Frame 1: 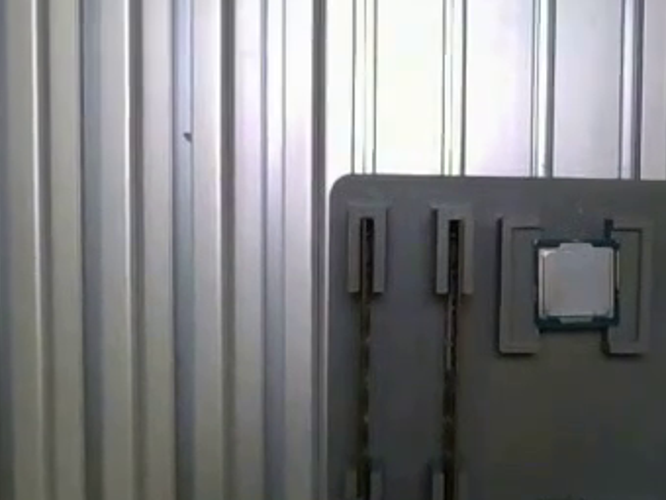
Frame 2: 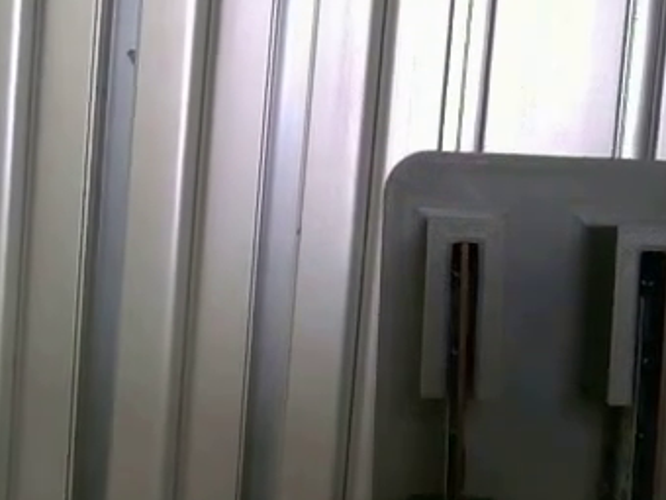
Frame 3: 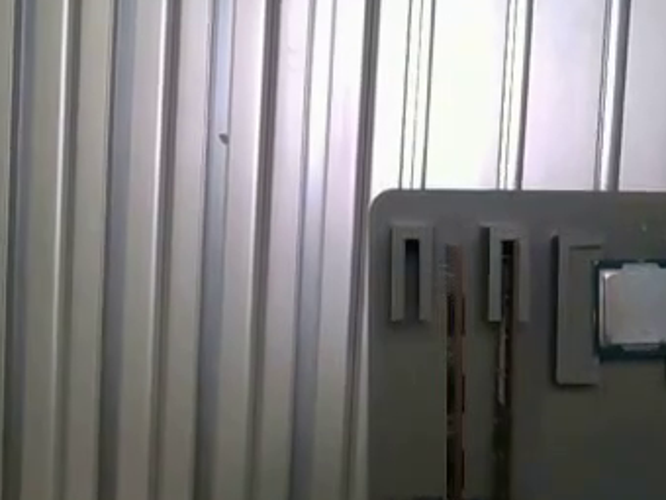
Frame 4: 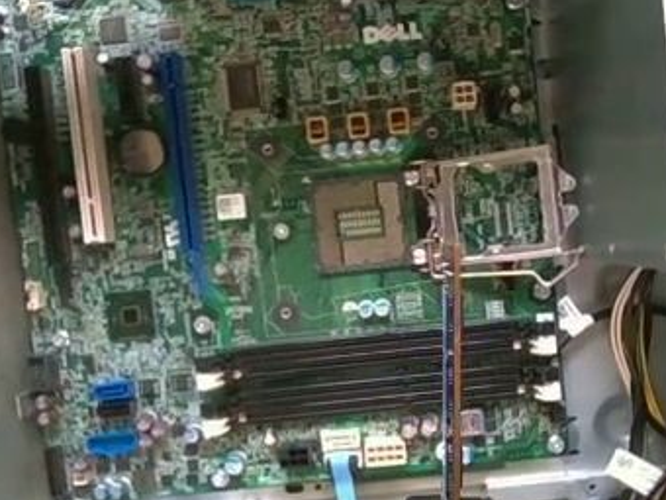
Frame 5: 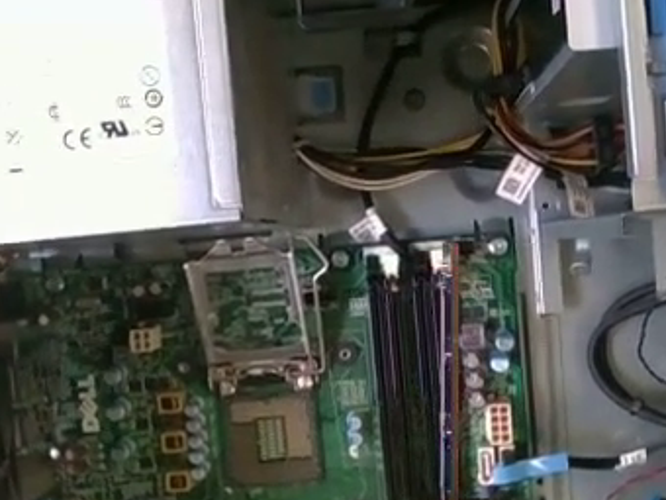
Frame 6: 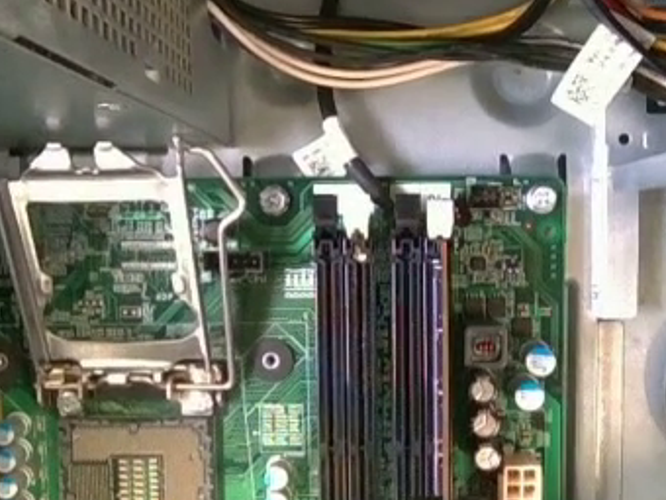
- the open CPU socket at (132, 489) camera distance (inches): 8.5
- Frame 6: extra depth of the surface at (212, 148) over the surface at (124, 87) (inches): 3.3
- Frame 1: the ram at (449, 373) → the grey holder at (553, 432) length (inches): 2.1
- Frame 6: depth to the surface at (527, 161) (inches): 8.5
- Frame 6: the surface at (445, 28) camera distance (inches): 8.2
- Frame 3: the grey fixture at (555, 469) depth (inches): 11.7
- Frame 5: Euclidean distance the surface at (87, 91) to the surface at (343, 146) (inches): 6.4
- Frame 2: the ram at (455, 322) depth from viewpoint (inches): 6.4
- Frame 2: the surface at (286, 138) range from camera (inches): 6.9
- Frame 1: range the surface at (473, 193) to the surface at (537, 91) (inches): 2.1
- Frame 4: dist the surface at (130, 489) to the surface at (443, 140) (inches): 8.6
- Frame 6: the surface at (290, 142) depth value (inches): 8.7
